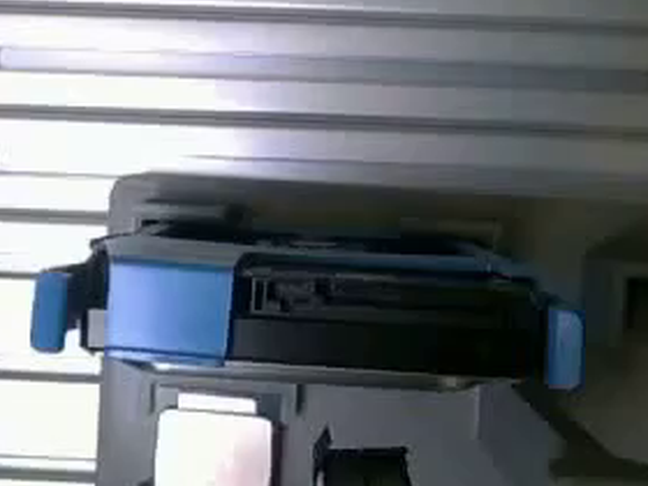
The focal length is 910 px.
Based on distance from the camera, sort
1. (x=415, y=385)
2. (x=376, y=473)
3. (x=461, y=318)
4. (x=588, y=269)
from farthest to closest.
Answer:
(x=588, y=269)
(x=415, y=385)
(x=461, y=318)
(x=376, y=473)

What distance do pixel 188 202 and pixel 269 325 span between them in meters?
0.158

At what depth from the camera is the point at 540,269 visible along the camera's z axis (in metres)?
0.344

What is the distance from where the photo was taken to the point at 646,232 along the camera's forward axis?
34.6 cm

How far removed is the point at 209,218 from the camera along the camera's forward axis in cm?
32.3

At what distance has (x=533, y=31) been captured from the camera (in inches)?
13.51

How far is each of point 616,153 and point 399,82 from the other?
0.286ft

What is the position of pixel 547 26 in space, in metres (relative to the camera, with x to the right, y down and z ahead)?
(0.085, -0.082, 0.343)

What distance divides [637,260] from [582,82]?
71 millimetres

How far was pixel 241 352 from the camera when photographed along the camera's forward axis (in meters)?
0.195

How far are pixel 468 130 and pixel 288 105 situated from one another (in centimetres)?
6.9

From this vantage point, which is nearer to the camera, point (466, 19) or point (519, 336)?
point (519, 336)

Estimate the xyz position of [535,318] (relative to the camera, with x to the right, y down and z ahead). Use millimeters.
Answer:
(45, 16, 196)

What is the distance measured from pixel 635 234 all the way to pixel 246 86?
158mm

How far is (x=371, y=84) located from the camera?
1.129 feet

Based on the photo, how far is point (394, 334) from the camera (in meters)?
0.196

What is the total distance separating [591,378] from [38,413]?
0.213m

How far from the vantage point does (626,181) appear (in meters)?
0.348

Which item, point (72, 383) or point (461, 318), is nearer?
point (461, 318)

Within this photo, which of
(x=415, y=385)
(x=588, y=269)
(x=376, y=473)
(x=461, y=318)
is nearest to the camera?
(x=376, y=473)

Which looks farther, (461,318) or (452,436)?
(452,436)

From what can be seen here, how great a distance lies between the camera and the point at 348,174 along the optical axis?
13.64 inches

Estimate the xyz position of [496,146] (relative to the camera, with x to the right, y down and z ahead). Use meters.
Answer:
(0.065, -0.037, 0.346)
